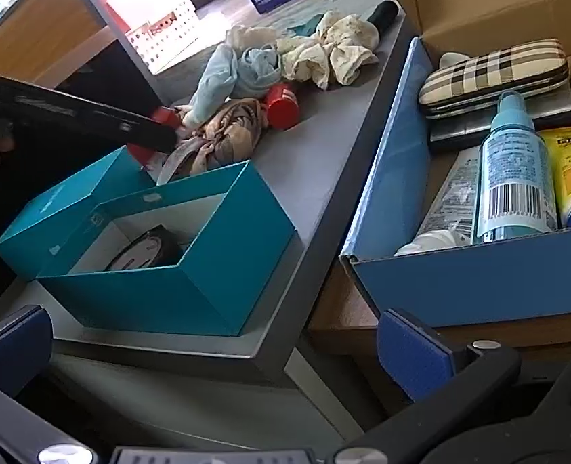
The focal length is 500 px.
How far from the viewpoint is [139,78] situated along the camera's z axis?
717mm

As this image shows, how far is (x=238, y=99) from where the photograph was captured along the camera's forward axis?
17.37 inches

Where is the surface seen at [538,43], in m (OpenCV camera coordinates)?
(0.170, -0.118, 0.287)

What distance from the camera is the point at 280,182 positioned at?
36.1cm

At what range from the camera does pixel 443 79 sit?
31.7cm

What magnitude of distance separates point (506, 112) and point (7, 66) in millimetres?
893

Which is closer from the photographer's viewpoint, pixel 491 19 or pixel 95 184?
pixel 491 19

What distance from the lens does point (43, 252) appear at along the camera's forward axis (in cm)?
45.3

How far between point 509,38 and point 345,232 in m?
0.200

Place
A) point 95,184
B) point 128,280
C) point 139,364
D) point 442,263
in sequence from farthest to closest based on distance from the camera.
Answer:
1. point 95,184
2. point 139,364
3. point 128,280
4. point 442,263

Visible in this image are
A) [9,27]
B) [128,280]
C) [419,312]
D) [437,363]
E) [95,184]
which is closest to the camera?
[437,363]

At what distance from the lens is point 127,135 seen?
287 mm

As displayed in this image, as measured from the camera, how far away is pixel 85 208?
1.345ft

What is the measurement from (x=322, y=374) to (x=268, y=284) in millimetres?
62

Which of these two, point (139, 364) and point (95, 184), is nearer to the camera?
point (139, 364)

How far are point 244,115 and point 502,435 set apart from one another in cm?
39.4

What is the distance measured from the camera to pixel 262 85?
0.444 metres

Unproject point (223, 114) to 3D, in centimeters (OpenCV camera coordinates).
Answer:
(-5.3, -10.2, 43.1)

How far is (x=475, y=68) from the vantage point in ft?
0.994

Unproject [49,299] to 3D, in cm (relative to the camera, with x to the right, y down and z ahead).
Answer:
(-21.2, 6.4, 42.5)

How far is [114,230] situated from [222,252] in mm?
160

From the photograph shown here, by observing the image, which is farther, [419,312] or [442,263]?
[419,312]

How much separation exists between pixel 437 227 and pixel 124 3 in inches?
26.45
